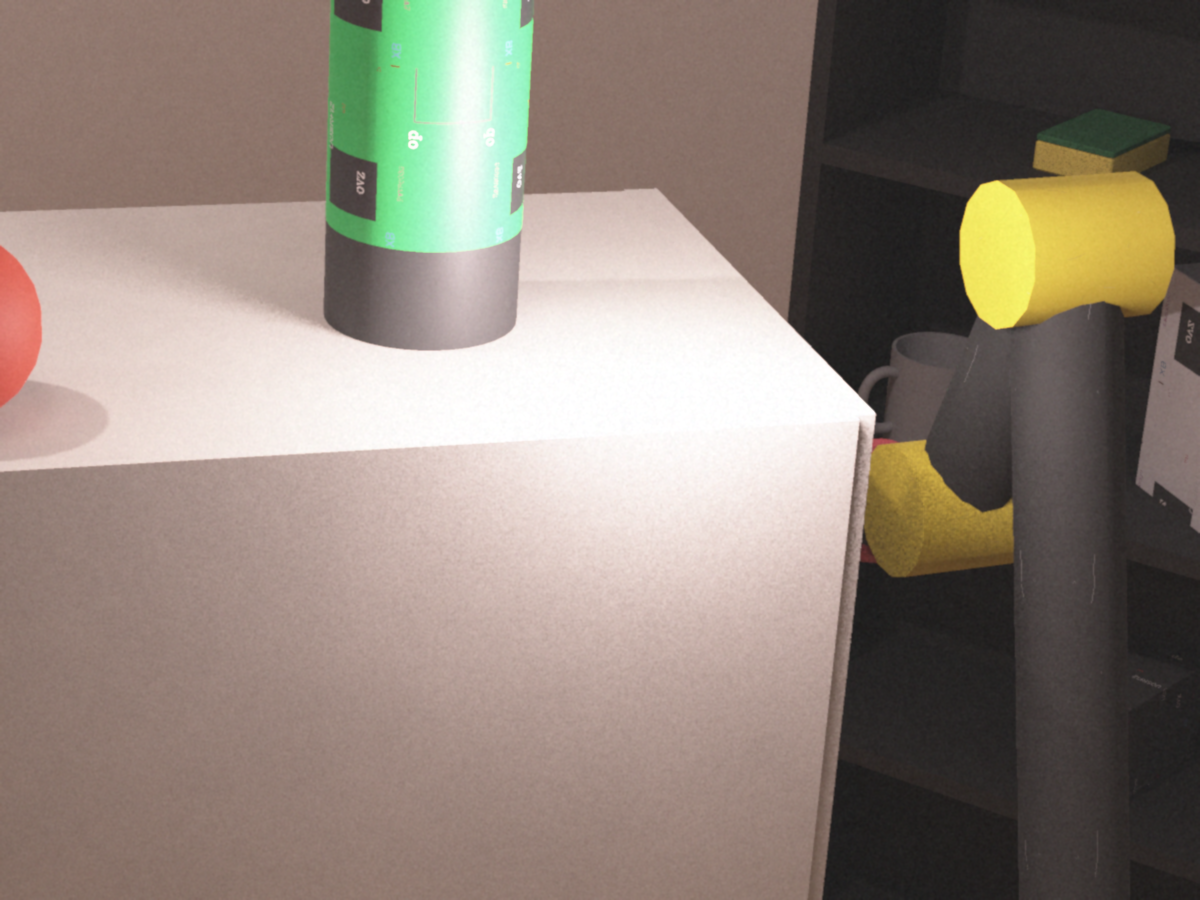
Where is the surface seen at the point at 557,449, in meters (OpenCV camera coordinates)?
(-0.015, 0.000, 0.979)

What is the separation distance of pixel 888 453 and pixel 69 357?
1.242 feet

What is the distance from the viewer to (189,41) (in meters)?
3.80

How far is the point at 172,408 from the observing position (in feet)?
3.22

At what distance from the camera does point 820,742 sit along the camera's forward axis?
1064mm

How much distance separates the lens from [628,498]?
996mm

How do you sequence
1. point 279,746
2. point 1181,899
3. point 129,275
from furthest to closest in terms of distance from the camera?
1. point 1181,899
2. point 129,275
3. point 279,746

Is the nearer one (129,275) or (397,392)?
(397,392)

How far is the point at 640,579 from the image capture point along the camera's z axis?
1.01 m

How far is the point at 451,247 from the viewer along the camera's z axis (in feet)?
3.39

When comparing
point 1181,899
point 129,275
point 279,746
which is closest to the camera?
point 279,746

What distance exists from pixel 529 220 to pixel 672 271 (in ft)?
0.27

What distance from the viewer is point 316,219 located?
118.1cm

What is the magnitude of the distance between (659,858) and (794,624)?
10.8 centimetres

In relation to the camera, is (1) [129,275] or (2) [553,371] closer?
(2) [553,371]

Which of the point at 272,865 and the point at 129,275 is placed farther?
the point at 129,275

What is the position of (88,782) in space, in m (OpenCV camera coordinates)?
(-0.182, 0.118, 0.979)

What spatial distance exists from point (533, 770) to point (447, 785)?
33mm

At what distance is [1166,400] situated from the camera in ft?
7.96

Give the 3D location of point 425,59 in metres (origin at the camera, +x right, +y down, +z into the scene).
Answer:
(-0.064, -0.142, 1.002)

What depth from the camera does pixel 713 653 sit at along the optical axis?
1.03 meters

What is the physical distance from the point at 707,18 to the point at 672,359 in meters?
2.97

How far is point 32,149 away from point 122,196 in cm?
14.2
